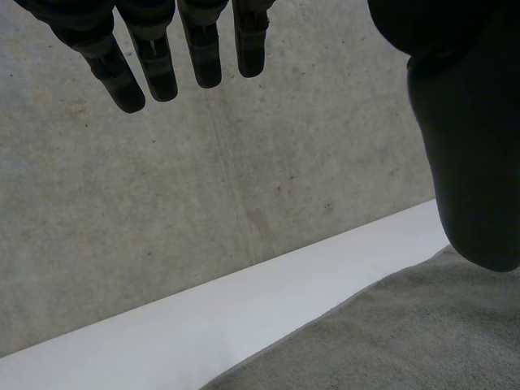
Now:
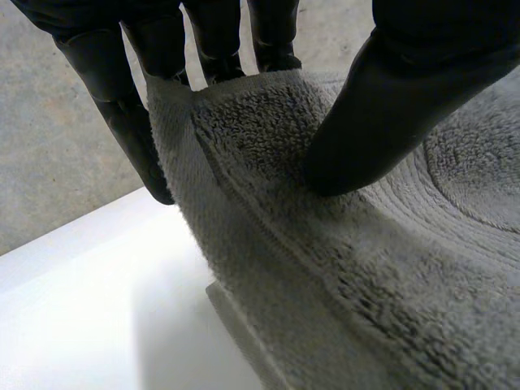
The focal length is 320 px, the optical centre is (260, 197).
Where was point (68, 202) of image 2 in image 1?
[80, 313]
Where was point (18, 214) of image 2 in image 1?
[41, 318]
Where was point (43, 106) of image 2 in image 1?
[80, 241]
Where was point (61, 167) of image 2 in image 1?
[81, 286]
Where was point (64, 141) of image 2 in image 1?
[88, 267]
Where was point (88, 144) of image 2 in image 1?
[105, 270]
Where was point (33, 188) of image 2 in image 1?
[58, 300]
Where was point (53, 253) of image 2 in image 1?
[53, 365]
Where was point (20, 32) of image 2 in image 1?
[77, 194]
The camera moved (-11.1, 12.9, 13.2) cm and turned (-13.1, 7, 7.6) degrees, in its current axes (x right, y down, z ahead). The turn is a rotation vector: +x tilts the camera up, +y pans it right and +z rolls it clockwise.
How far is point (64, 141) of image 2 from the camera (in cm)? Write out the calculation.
Same point in image 1: (88, 267)
Lens distortion: small
Corrected for the turn = (88, 267) rotated by (13.1, -7, -7.6) degrees = (47, 221)
Disparity in y = 221 - 141 = 80 px
Pixels from centre = 221 - 197 = 24 px
Depth = (focal length * move down - pixels from centre * move ahead) / disparity = (320 * 12.9 - 24 * 13.2) / 80 = (4128 - 316.8) / 80 = 3811.2 / 80 = 47.6 cm
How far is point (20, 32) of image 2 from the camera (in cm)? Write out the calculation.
Same point in image 1: (77, 194)
Lens distortion: small
Corrected for the turn = (77, 194) rotated by (13.1, -7, -7.6) degrees = (13, 146)
Disparity in y = 146 - 32 = 114 px
Pixels from centre = 146 - 197 = -51 px
Depth = (focal length * move down - pixels from centre * move ahead) / disparity = (320 * 12.9 - (-51) * 13.2) / 114 = (4128 - (-673.2)) / 114 = 4801.2 / 114 = 42.1 cm
